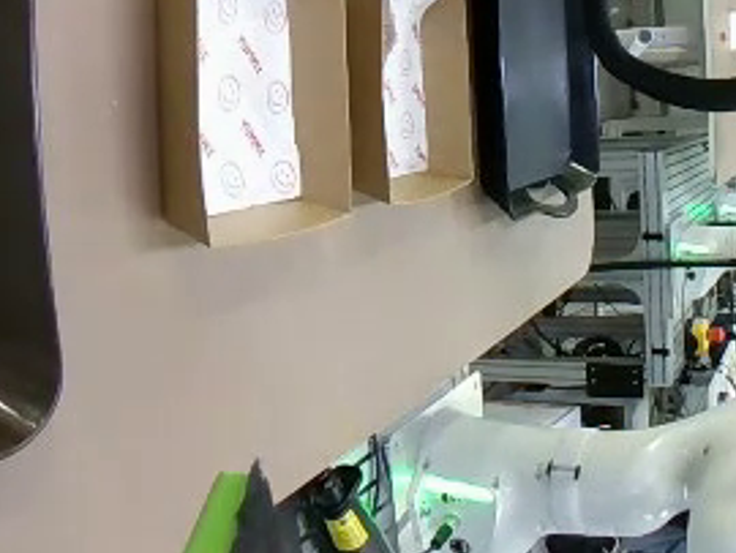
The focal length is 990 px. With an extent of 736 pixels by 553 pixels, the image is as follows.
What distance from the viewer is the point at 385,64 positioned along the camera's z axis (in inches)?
25.37

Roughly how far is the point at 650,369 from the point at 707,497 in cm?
161.3

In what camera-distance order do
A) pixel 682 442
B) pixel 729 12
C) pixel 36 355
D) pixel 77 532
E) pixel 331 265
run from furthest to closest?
pixel 729 12 → pixel 682 442 → pixel 331 265 → pixel 77 532 → pixel 36 355

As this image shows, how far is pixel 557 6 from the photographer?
3.111 ft

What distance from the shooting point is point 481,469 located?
1007 mm

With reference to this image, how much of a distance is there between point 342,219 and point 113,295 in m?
0.165

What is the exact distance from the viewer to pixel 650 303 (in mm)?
2444

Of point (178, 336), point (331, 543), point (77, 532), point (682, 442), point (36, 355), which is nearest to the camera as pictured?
point (36, 355)

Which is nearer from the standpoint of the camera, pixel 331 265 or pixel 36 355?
pixel 36 355

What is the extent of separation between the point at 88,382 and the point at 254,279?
5.16 inches

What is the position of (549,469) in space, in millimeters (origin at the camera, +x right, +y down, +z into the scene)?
(180, 201, 990)

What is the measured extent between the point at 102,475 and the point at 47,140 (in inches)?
5.66

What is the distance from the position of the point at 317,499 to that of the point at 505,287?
0.801ft

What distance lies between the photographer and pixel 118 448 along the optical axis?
429mm

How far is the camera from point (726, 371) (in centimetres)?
269.6

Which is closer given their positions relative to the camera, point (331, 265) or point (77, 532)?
point (77, 532)

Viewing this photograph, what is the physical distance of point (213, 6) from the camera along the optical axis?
47.6 cm

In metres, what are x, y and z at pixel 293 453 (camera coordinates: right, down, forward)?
(-0.044, 0.100, 0.556)

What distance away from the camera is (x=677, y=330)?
8.191 ft

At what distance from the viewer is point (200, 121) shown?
1.428ft

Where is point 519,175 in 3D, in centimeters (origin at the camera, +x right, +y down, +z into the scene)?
(13.2, -8.8, 85.8)

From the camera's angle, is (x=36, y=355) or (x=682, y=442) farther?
(x=682, y=442)

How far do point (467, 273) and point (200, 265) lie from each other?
0.329 metres
